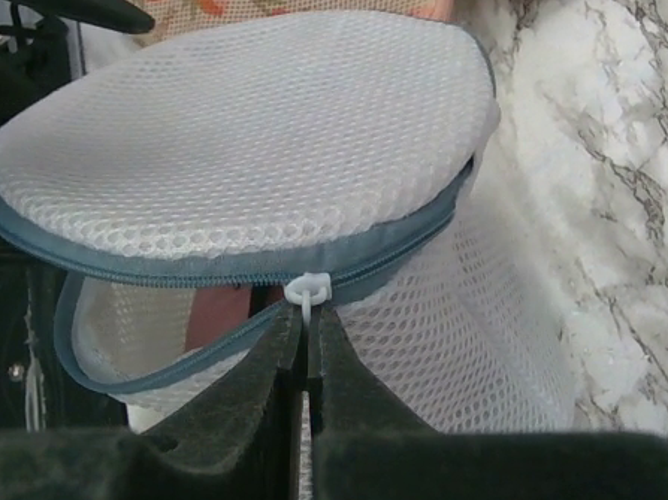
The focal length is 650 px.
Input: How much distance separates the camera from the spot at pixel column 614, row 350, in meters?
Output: 0.287 m
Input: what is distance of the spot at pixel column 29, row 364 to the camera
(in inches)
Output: 16.6 in
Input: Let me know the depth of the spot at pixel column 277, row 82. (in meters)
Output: 0.189 m
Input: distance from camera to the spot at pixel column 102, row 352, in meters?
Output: 0.191 m
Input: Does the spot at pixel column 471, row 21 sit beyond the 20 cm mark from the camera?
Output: Yep
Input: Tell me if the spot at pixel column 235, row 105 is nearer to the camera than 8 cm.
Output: Nope
